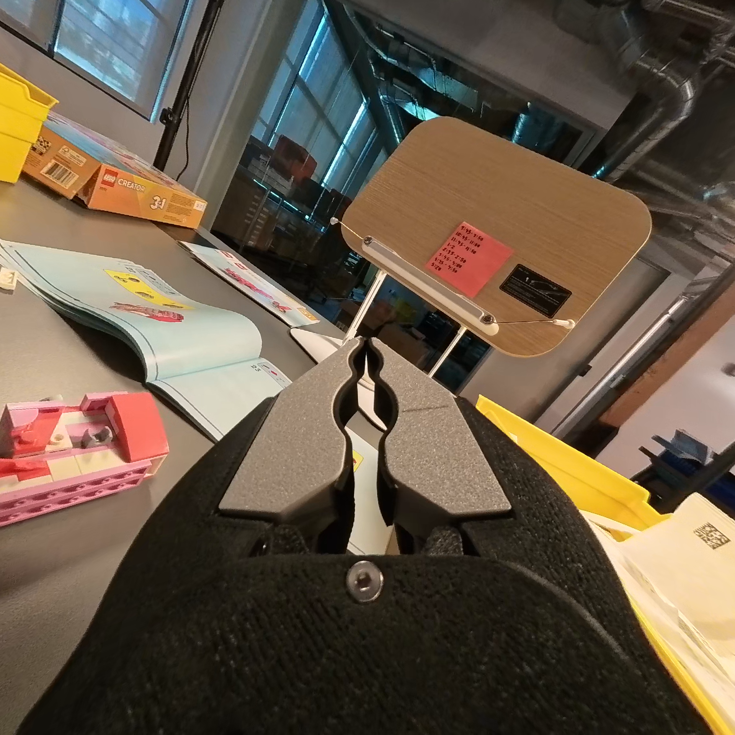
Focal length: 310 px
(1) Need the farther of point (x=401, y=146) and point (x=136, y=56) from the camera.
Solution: Point (x=136, y=56)
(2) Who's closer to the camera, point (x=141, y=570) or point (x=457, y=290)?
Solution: Point (x=141, y=570)
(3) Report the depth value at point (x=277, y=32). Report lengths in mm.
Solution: About 2809 millimeters
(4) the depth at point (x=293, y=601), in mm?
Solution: About 48 millimeters
